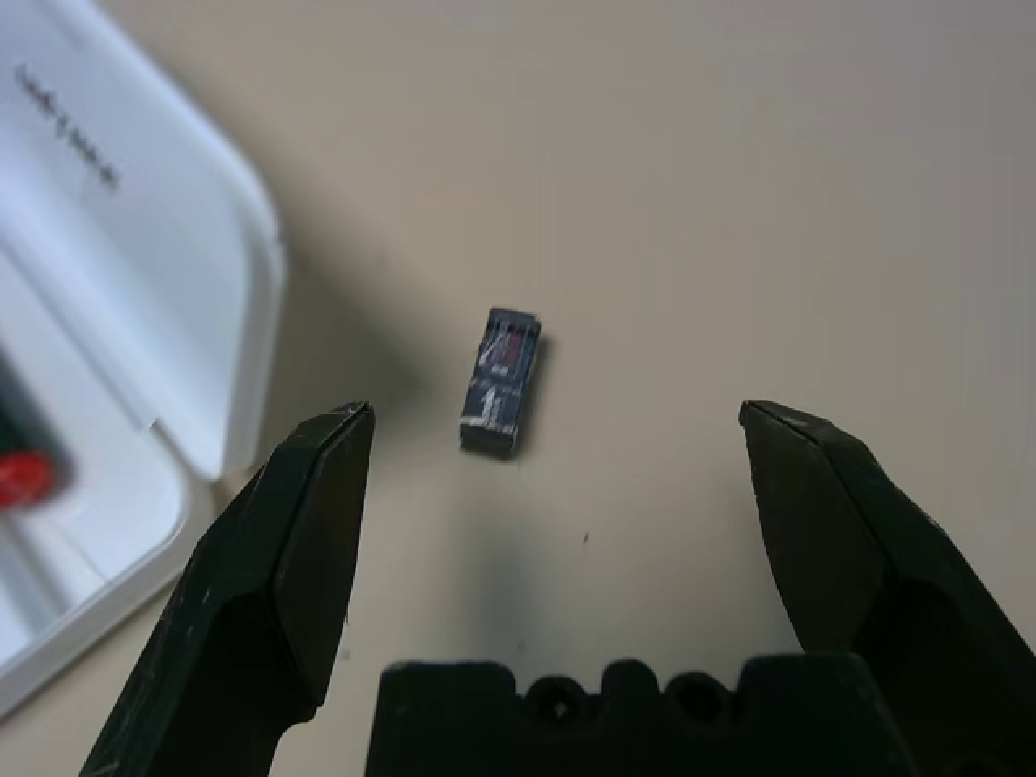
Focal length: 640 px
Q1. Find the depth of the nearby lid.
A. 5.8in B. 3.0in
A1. A

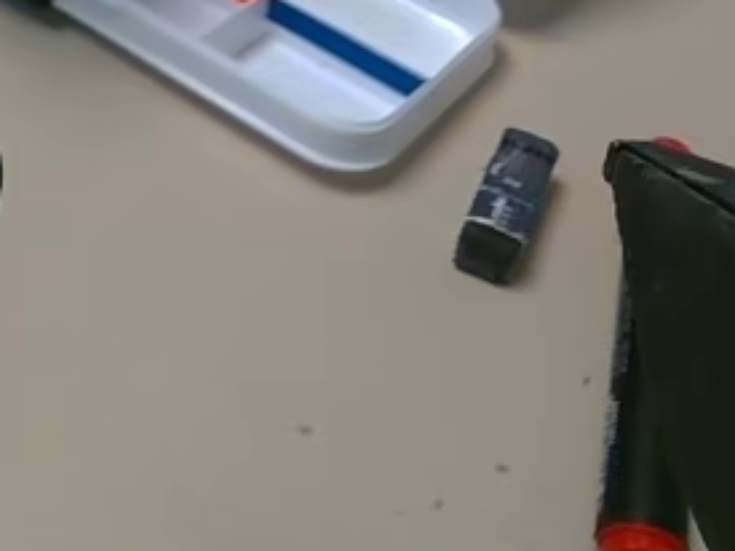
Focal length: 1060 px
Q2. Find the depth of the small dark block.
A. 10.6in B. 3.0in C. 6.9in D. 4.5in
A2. A

